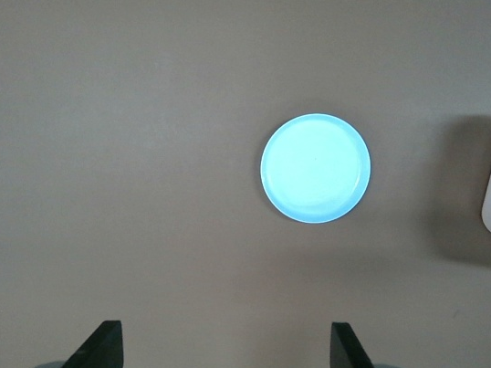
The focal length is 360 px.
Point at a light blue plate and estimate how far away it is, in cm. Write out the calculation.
Location: (315, 168)
Edge pixels: (276, 207), (354, 129)
Apparent span = sqrt((354 - 276)^2 + (207 - 129)^2) = 110 px
Actual span ≈ 18.7 cm
Distance = focal length * actual span / apparent span = 360 * 18.7 / 110 = 61.2 cm
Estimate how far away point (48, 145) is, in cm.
64.0
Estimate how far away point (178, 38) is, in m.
0.60
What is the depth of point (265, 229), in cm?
64.3
